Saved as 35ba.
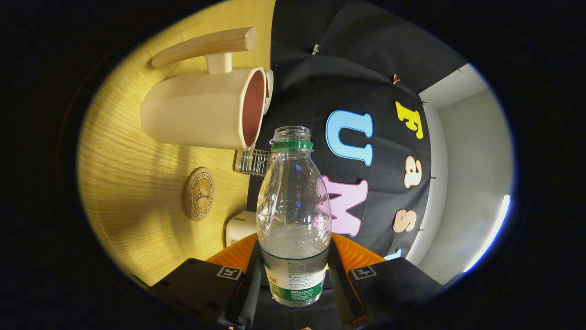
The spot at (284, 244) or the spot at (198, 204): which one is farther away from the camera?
The spot at (198, 204)
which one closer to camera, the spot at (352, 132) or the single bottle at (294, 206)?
The single bottle at (294, 206)
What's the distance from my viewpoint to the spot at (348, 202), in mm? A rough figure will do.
About 723 mm
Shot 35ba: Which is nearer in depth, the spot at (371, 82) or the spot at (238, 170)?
The spot at (238, 170)
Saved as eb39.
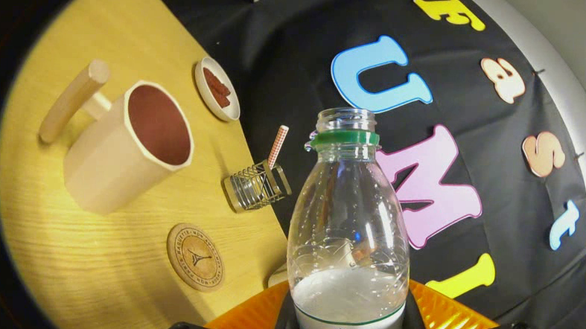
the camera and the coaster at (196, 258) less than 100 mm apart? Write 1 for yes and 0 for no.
0
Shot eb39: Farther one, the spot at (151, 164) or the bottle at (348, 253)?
The spot at (151, 164)
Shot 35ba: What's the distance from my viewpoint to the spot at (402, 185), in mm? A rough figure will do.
About 810 mm
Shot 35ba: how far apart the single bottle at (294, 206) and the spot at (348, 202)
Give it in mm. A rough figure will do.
About 700 mm
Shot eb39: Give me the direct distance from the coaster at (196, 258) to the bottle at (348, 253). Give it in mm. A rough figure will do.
About 240 mm
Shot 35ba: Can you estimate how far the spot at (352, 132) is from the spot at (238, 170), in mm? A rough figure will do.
About 644 mm
